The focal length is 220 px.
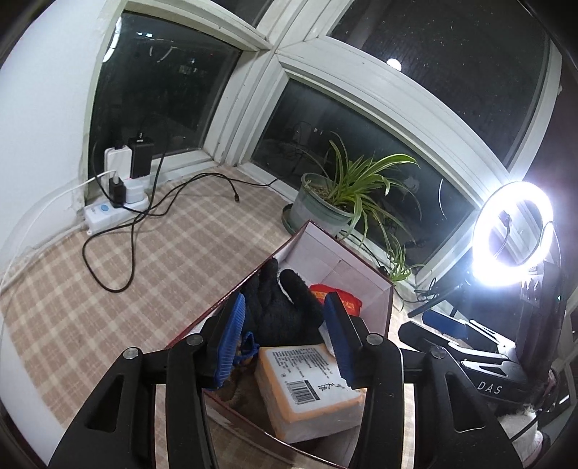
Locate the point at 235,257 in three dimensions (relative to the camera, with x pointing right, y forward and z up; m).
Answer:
(-0.085, 0.369, -0.029)

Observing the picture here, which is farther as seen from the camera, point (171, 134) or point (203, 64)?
point (171, 134)

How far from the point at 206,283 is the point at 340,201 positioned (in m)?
0.329

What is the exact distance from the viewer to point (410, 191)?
503 mm

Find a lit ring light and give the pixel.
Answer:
(512, 231)

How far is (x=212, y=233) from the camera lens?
0.384 meters

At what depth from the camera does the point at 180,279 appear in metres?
0.284

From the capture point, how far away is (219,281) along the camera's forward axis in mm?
316

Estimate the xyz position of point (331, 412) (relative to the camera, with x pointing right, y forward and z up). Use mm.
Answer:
(35, 129, -133)

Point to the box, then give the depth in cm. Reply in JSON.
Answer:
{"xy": [346, 252], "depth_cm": 35.4}

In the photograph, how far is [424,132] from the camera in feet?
1.256

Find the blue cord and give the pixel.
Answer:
(247, 346)

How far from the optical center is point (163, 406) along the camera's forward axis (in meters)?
0.154

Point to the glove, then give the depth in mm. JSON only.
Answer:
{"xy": [282, 307], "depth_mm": 272}

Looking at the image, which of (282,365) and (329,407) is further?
(282,365)

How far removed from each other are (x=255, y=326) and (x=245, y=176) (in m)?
0.468

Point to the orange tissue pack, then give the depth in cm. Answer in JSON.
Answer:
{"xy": [310, 386], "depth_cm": 15.6}

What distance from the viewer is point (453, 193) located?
0.452m

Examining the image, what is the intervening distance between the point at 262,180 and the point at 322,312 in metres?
0.438

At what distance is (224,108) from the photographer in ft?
1.598

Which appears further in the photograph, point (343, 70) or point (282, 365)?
point (343, 70)

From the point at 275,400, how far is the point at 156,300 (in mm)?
195
